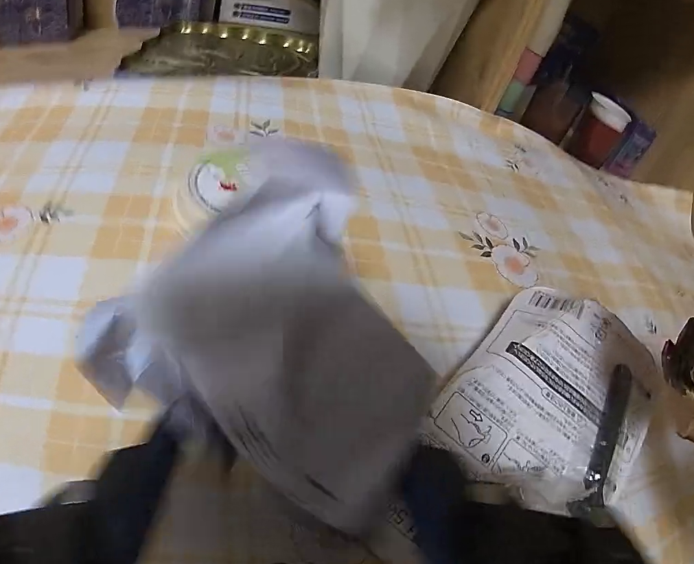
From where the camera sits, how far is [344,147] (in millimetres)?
300

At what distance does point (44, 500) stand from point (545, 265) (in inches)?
12.79

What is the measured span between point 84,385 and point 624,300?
382mm

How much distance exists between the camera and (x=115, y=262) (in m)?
0.178

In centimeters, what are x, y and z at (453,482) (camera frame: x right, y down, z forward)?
(2.6, 4.6, 8.9)

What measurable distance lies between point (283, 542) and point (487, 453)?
0.090 metres

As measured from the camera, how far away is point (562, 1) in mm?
343

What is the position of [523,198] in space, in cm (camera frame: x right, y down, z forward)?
(15.7, -7.3, 34.5)

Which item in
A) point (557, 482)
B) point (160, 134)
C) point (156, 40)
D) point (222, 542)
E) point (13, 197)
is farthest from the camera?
point (156, 40)

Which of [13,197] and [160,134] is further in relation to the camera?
[160,134]

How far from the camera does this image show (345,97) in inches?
13.97

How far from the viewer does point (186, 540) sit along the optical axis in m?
0.116

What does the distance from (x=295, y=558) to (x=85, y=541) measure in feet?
0.292

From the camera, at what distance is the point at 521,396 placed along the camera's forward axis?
0.175 m

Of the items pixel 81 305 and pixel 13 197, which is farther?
pixel 13 197

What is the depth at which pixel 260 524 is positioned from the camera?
0.129m

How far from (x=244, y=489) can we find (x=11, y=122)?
296 millimetres

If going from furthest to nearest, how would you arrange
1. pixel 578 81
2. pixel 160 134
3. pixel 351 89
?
pixel 578 81 > pixel 351 89 > pixel 160 134

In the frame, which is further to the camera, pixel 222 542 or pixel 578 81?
pixel 578 81

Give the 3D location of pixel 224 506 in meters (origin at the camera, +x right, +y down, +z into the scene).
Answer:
(-0.041, 0.079, 0.129)

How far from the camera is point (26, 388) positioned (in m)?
0.126

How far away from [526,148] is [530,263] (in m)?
0.195

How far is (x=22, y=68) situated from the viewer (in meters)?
0.330
